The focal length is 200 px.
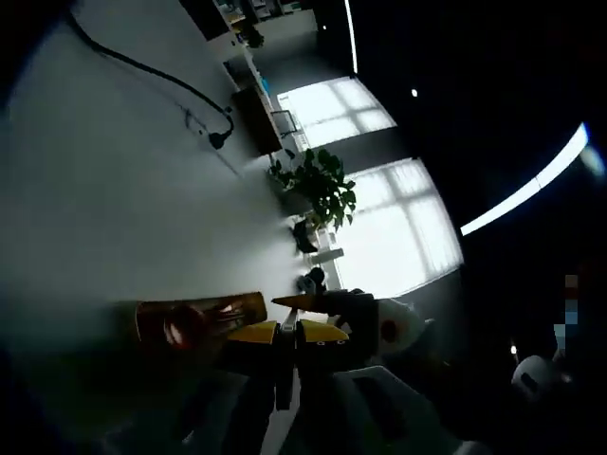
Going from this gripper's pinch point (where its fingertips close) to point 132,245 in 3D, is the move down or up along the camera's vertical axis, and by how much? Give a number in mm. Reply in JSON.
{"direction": "up", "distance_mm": 36}

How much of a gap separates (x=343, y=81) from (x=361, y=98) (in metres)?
0.690

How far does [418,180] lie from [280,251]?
2.579 meters

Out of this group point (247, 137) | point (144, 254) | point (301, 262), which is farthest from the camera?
point (301, 262)

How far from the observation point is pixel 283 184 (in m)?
1.028

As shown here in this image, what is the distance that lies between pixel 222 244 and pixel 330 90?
399.8cm

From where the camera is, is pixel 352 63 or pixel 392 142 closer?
pixel 392 142

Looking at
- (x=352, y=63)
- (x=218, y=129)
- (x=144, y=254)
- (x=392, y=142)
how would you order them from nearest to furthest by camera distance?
(x=144, y=254) → (x=218, y=129) → (x=392, y=142) → (x=352, y=63)

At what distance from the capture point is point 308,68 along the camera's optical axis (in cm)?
313.3

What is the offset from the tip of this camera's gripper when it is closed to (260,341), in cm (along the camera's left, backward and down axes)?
(1.5, 4.3, 0.2)

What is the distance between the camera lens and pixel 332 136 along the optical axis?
2830 mm

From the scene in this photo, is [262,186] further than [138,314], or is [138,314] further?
[262,186]

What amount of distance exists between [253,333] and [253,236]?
34.1 centimetres

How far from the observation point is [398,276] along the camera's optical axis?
213.4 centimetres

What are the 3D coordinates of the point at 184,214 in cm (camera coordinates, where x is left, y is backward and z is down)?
(13.9, -21.7, -1.8)

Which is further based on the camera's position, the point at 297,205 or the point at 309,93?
the point at 309,93

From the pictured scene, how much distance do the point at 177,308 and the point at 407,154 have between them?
3086 mm

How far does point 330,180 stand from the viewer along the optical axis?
3.019 feet

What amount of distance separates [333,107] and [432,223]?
2478mm

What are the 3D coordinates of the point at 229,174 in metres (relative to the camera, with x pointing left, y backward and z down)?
(0.144, -0.391, -0.113)

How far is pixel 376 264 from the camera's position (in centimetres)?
222.9

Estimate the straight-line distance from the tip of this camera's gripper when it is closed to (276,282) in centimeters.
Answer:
34.9

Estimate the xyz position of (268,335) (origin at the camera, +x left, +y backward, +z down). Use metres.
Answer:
(0.014, -0.088, 0.052)

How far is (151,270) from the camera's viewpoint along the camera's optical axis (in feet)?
0.466

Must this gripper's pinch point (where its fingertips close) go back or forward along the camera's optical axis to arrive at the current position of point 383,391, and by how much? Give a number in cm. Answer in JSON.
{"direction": "back", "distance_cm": 8.0}

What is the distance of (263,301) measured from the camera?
0.310 metres

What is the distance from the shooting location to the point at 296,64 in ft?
10.071
